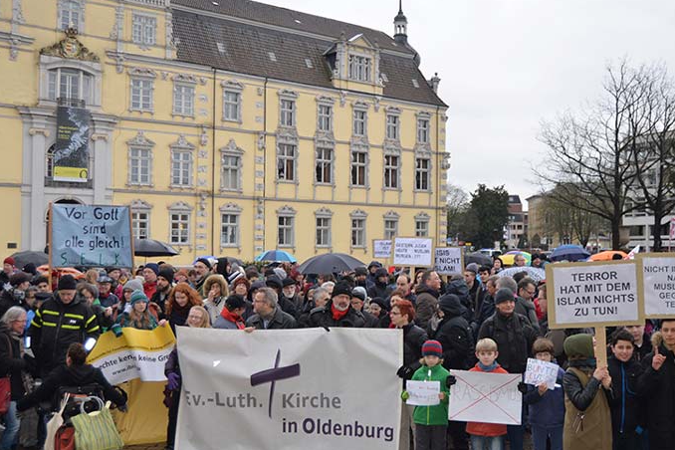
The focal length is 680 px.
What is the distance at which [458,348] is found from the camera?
7.51m

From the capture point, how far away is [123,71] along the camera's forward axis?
1337 inches

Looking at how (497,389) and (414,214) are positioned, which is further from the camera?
(414,214)

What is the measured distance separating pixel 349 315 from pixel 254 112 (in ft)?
103

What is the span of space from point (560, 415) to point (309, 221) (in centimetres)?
3387

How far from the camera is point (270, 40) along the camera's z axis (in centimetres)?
4030

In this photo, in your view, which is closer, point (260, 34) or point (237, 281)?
point (237, 281)

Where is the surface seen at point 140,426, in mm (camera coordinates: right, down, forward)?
(-2437, 2498, 8445)

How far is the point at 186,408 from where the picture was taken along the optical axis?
742 cm

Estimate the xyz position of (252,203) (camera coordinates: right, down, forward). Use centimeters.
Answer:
(-478, -120, 3826)

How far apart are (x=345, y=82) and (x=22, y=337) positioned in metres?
35.4

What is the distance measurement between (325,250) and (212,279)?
103ft

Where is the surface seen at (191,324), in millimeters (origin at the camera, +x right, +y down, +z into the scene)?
(-1652, 1122, 7720)

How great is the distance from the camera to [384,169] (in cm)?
4331

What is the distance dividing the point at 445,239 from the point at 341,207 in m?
7.94

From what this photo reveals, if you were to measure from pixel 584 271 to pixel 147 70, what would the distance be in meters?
31.8

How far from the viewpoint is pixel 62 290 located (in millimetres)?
7581

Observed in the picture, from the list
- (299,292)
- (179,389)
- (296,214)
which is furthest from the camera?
(296,214)

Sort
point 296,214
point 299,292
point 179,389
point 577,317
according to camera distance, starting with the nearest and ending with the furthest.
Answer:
point 577,317
point 179,389
point 299,292
point 296,214

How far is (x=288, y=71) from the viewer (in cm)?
3980

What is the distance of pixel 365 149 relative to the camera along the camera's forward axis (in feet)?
139

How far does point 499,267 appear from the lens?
1771cm

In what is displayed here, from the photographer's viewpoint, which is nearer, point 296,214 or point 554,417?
point 554,417
